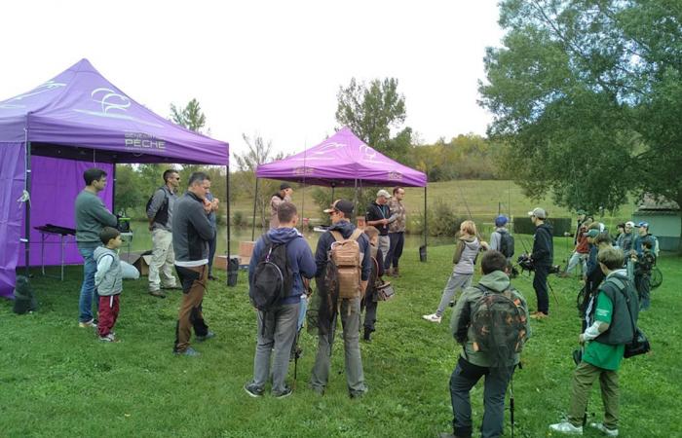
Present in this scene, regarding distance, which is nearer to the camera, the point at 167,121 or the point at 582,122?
the point at 167,121

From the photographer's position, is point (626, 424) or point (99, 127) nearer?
point (626, 424)

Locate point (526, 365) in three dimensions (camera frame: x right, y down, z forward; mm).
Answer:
(1980, 1564, 5270)

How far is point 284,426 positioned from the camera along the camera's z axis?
3506 millimetres

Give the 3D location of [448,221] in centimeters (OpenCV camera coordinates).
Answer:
(662, 15, 3036)

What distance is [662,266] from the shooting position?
55.8 ft

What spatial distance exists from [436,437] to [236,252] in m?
13.6

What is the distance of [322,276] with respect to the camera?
399 centimetres

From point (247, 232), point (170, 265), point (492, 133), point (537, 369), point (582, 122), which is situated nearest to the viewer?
point (537, 369)

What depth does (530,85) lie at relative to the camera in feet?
66.8

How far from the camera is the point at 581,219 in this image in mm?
12375

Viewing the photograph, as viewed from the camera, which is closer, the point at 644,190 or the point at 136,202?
the point at 644,190

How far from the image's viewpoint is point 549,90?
1973 cm

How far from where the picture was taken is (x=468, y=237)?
6.52m

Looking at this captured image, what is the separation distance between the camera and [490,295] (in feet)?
10.3

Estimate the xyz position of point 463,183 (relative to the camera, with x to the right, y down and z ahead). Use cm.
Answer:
(651, -189, 2628)

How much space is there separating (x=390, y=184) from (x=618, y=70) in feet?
45.3

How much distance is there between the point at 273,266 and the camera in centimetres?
371

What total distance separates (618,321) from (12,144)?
6772 millimetres

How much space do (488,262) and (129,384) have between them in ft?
9.95

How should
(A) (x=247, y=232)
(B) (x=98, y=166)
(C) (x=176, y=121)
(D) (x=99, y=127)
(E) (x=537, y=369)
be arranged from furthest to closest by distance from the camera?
(C) (x=176, y=121) → (A) (x=247, y=232) → (B) (x=98, y=166) → (D) (x=99, y=127) → (E) (x=537, y=369)

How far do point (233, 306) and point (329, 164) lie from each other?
4.09m

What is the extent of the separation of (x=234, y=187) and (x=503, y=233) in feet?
104
